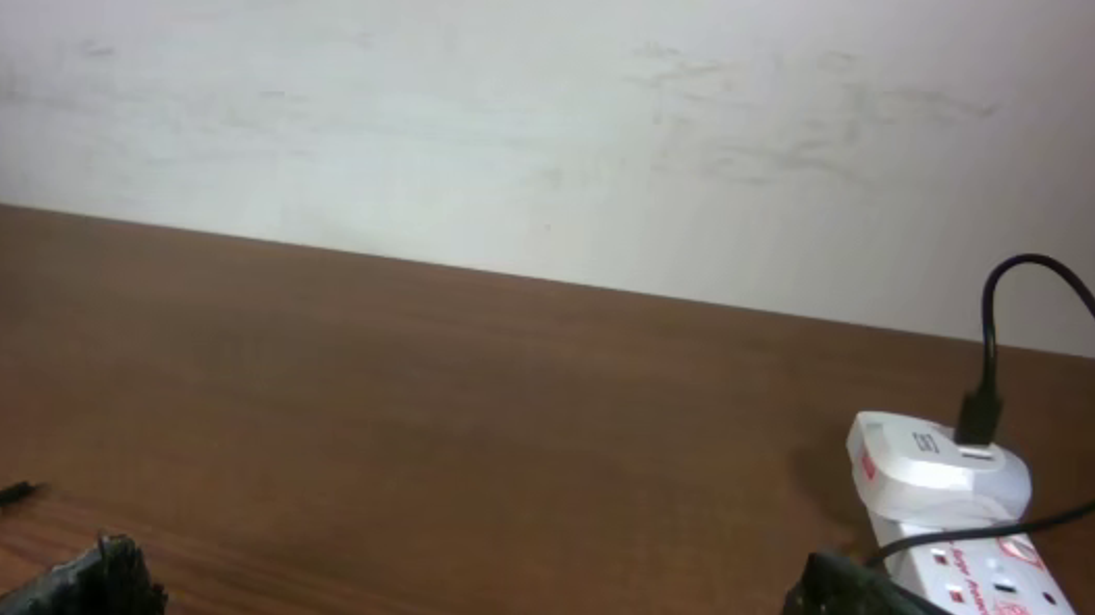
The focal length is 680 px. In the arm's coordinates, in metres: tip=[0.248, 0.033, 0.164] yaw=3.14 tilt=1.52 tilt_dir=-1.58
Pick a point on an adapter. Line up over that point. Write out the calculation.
Adapter: at (919, 458)
Where the gripper would land: below the picture
Offset right in the picture: about 0.218 m
Offset up in the picture: about 0.193 m
Picture right, in the arm's axes = (cos(yaw), sin(yaw)) = (cos(3.14), sin(3.14)) = (-1.000, 0.002)
Picture up, in the arm's axes = (-sin(yaw), cos(yaw)) = (-0.002, -1.000)
Move = offset right * picture right + offset up * picture up = 0.218 * (-1.000, 0.002) + 0.193 * (-0.002, -1.000) = (-0.218, -0.193) m
Goal = tip + move = (0.248, 0.033) + (-0.218, -0.193) = (0.030, -0.160) m
Length of the move = sqrt((-0.218)^2 + (-0.193)^2) = 0.291 m
Lined up to begin with (within 0.02 m)? 0.291 >= 0.02, so no
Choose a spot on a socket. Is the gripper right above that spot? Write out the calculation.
Socket: at (994, 580)
Where the gripper would land: below the picture
Offset right in the picture: about 0.236 m
Offset up in the picture: about 0.147 m
Picture right, in the arm's axes = (cos(yaw), sin(yaw)) = (cos(3.14), sin(3.14)) = (-1.000, 0.002)
Picture up, in the arm's axes = (-sin(yaw), cos(yaw)) = (-0.002, -1.000)
Move = offset right * picture right + offset up * picture up = 0.236 * (-1.000, 0.002) + 0.147 * (-0.002, -1.000) = (-0.236, -0.147) m
Goal = tip + move = (0.248, 0.033) + (-0.236, -0.147) = (0.012, -0.114) m
Length of the move = sqrt((-0.236)^2 + (-0.147)^2) = 0.278 m
Lined up (within 0.02 m)? 0.278 >= 0.02, so no
